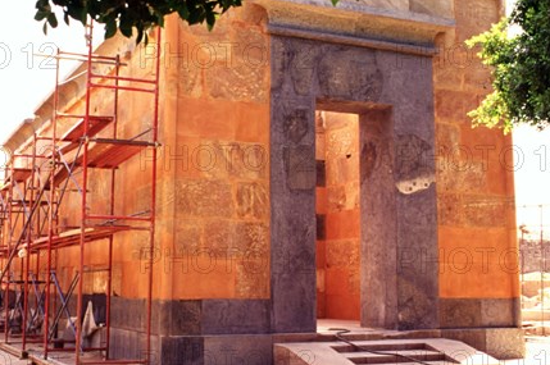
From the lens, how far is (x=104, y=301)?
43.8ft

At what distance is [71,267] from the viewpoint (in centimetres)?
1582

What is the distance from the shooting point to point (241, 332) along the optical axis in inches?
428

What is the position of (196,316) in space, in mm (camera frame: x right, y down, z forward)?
(-1061, 1826, 10630)

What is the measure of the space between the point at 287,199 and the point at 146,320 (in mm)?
2650

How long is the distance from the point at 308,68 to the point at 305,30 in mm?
580

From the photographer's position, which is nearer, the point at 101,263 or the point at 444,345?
the point at 444,345

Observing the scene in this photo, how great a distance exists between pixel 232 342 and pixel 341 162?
662 cm

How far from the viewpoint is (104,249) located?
527 inches

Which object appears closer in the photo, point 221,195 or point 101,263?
point 221,195

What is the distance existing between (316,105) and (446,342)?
4050 millimetres

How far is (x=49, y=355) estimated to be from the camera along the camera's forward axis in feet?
42.0

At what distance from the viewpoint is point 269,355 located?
1095cm

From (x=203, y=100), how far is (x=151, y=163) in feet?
4.12

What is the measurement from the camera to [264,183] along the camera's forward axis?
37.2 feet

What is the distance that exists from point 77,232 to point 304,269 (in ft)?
11.3

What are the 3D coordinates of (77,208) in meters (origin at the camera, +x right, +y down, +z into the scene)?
(-4.11, 0.53, 16.29)

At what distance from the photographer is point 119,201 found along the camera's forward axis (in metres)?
12.9

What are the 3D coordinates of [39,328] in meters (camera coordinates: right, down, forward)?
(-5.01, 3.10, 16.59)

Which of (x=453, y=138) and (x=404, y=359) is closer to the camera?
(x=404, y=359)

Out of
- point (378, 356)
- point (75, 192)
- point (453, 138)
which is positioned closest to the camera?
point (378, 356)

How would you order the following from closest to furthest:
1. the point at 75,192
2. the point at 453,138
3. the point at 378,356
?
the point at 378,356 < the point at 453,138 < the point at 75,192

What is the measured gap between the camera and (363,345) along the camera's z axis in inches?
437
